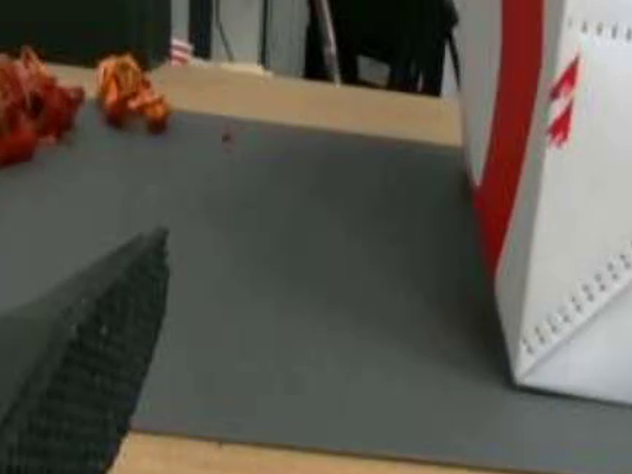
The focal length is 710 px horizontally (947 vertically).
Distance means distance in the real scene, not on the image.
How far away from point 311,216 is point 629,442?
8.38 inches

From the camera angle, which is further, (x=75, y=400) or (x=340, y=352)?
(x=340, y=352)

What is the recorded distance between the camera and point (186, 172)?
0.456 m

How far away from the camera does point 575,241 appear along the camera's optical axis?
234 mm

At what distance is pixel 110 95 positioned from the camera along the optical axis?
555 millimetres

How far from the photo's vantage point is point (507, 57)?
282mm

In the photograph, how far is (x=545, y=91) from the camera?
232 mm

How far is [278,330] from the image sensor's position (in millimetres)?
281

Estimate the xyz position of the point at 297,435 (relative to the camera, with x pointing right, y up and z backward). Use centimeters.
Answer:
(-0.5, -4.6, -22.4)

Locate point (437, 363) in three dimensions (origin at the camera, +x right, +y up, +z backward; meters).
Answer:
(0.046, -0.036, -0.264)

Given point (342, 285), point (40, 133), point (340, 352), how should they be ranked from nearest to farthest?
point (340, 352), point (342, 285), point (40, 133)

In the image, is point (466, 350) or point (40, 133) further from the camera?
point (40, 133)

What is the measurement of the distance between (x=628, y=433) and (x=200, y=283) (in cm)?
18.1

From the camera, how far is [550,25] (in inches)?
9.11

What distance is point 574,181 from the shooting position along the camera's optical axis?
0.230 meters

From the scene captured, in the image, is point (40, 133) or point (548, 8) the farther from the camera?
point (40, 133)

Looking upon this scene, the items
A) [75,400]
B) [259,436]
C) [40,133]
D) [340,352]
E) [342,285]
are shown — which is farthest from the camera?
[40,133]

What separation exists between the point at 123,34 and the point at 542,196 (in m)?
0.610

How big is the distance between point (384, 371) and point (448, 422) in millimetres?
33

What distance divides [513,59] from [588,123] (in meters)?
0.057

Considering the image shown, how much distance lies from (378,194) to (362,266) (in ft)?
0.349

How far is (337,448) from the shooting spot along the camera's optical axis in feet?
0.717

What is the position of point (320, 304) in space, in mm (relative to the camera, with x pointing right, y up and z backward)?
(3, -21, -304)
